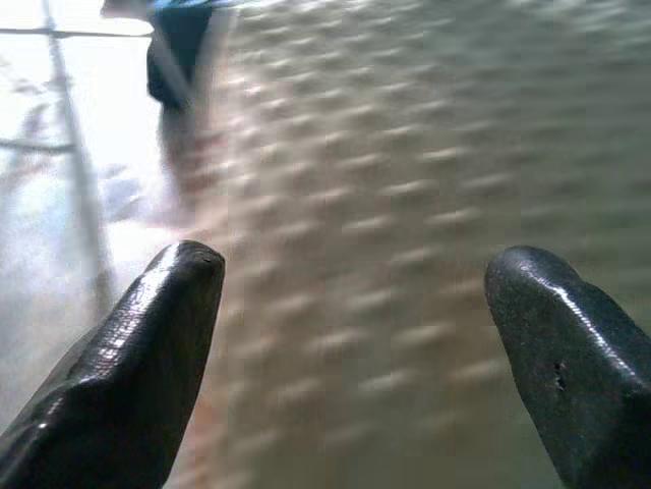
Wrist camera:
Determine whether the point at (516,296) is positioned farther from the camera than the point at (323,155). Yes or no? No
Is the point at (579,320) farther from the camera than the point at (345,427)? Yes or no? No
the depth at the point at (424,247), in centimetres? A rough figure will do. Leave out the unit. 12
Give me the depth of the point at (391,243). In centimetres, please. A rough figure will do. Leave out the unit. 12
